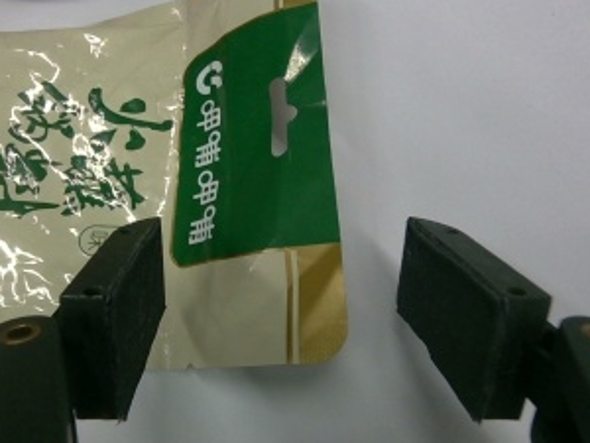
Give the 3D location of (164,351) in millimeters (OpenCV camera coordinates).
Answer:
(-34, 34, 108)

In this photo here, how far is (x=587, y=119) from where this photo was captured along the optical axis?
0.14 metres

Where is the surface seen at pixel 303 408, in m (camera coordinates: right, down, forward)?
(0.002, 0.045, 0.104)

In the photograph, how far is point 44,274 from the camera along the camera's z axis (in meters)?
0.11

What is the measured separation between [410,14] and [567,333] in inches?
5.05

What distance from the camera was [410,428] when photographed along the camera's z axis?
0.338 ft

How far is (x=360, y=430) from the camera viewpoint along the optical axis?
0.336 ft

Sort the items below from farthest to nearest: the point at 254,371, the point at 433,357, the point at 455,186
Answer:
the point at 455,186 → the point at 254,371 → the point at 433,357

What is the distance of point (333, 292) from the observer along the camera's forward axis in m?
0.10

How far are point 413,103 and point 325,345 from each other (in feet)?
0.28

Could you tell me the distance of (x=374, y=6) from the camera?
16.0 cm

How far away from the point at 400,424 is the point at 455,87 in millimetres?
103

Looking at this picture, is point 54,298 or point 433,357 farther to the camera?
point 54,298

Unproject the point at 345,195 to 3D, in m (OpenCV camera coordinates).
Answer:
(0.014, -0.008, 0.128)

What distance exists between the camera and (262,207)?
0.11 meters

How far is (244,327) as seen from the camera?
100mm

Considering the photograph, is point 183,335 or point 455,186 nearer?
point 183,335

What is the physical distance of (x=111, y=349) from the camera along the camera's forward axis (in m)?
0.06

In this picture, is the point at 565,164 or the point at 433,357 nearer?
the point at 433,357

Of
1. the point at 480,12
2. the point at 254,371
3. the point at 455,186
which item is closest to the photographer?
the point at 254,371

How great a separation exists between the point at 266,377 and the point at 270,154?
2.24 inches

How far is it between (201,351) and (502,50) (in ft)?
0.45
